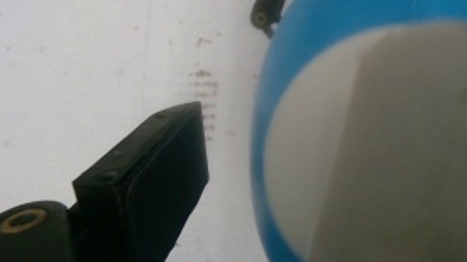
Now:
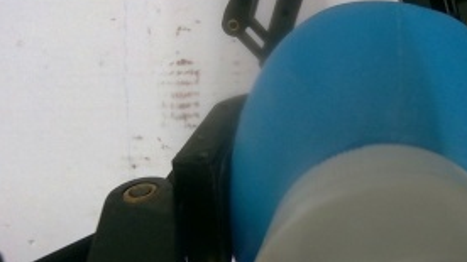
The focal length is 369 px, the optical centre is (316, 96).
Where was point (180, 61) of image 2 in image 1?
[198, 72]
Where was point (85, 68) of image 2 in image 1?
[104, 76]
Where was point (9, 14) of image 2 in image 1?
[35, 20]
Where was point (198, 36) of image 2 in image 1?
[219, 48]
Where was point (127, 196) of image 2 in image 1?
on the gripper
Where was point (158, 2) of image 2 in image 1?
[181, 13]
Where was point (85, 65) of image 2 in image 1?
[104, 73]
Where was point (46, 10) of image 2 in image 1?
[71, 18]
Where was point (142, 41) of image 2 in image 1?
[163, 51]
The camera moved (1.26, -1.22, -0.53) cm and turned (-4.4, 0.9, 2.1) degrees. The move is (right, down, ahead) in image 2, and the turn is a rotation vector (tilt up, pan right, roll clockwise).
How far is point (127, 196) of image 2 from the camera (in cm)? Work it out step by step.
In image 1: it moves with the camera, so can't triangulate
Estimated depth ≈ 7.3 cm
